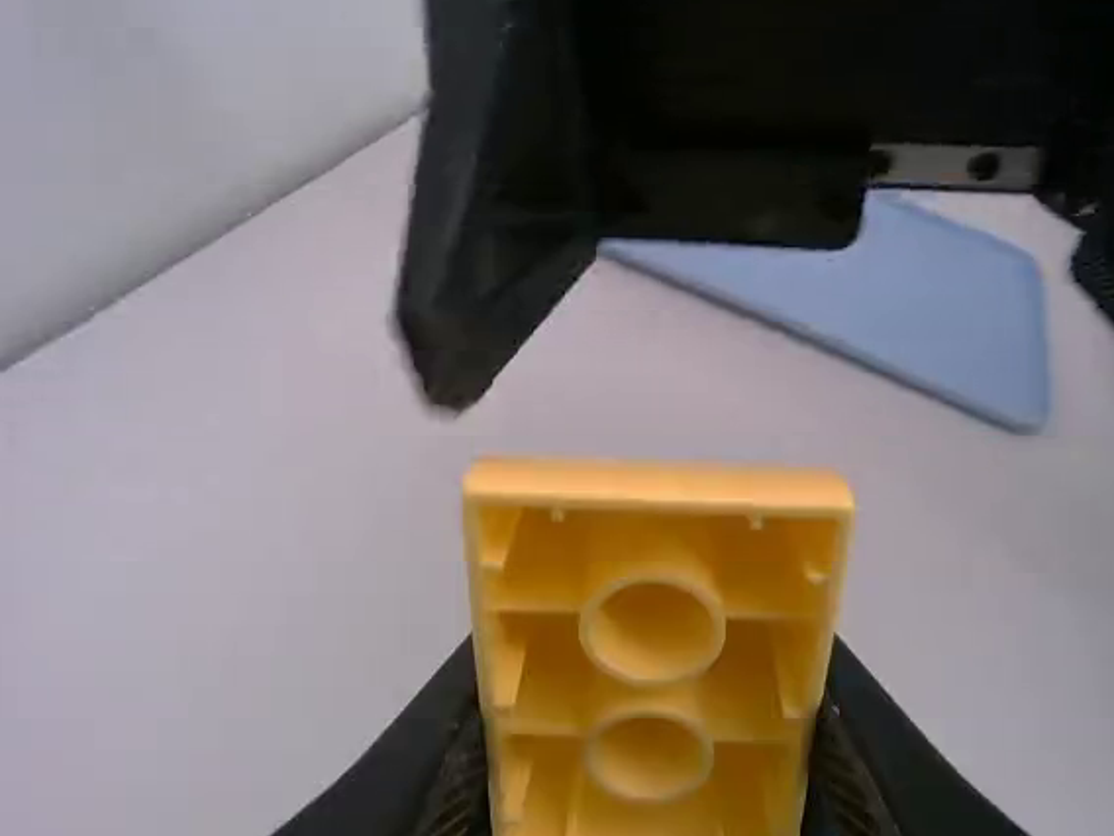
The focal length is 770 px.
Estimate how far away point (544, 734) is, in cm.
7.9
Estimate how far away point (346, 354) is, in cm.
46.3
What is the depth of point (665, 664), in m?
0.074
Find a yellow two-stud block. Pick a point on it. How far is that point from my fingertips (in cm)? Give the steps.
Where the fingertips would meet: at (648, 658), depth ≈ 9.5 cm
Yellow two-stud block: at (656, 603), depth ≈ 7.6 cm
Ahead = object depth - fingertip depth = 7.6 - 9.5 = -1.9 cm
Right of the fingertips ≈ 0.1 cm
Down from the fingertips ≈ -1.2 cm
Total distance = √(ahead² + right² + down²) = √((-1.9)² + 0.1² + (-1.2)²) = 2.2 cm
